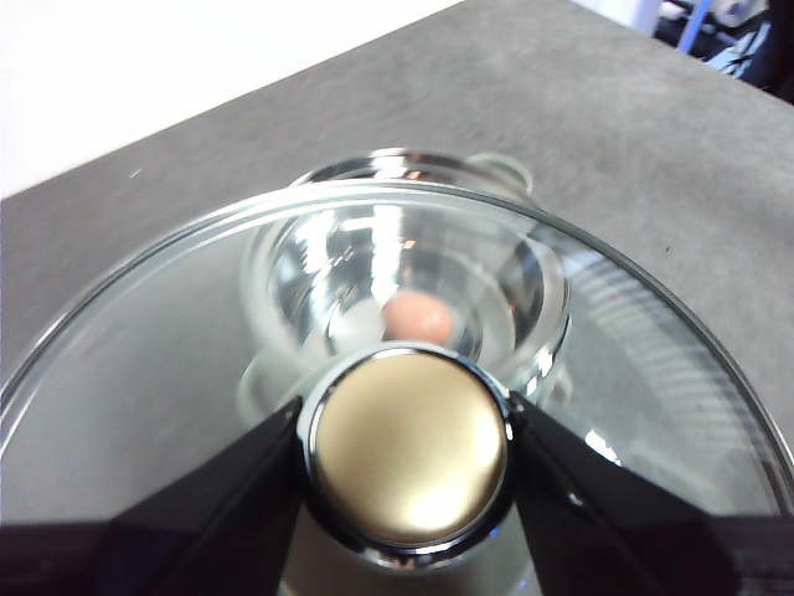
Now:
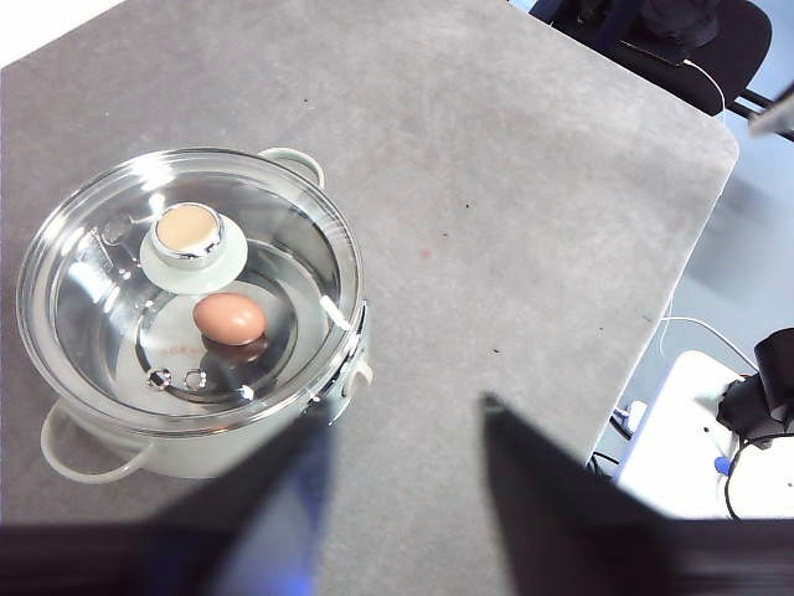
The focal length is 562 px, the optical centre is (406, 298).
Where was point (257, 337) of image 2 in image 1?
[439, 341]
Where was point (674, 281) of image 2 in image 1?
out of view
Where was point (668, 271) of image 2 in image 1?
out of view
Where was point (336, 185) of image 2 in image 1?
hidden
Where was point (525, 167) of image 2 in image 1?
[735, 217]
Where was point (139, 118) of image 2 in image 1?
[348, 143]
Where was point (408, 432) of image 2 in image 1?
hidden
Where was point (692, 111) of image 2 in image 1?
out of view
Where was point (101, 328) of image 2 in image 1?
[303, 300]
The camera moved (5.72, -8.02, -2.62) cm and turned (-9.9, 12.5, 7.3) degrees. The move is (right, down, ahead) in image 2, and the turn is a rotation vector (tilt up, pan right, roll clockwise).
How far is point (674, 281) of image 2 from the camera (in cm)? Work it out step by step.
In image 1: out of view, so can't triangulate
Estimated depth ≈ 65.2 cm
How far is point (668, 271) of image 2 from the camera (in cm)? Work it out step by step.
In image 1: out of view, so can't triangulate
Estimated depth ≈ 65.7 cm
